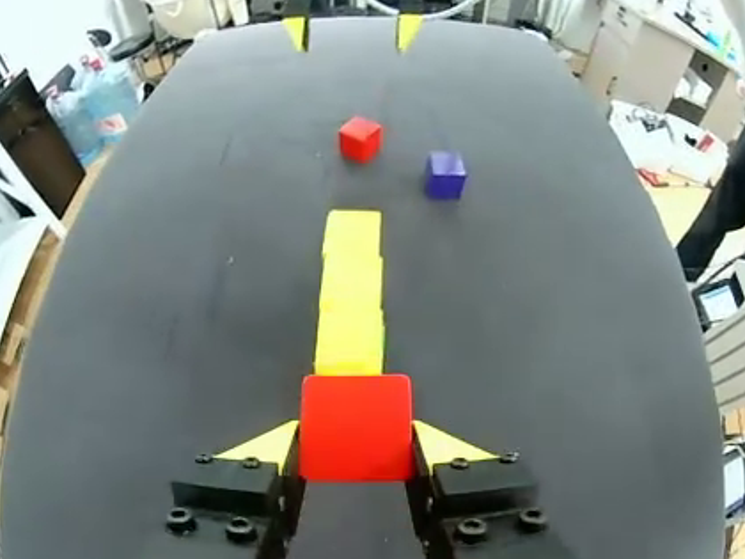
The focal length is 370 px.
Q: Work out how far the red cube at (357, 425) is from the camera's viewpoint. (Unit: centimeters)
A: Approximately 9.8 cm.
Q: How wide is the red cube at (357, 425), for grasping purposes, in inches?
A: I'd put it at 1.2 in.
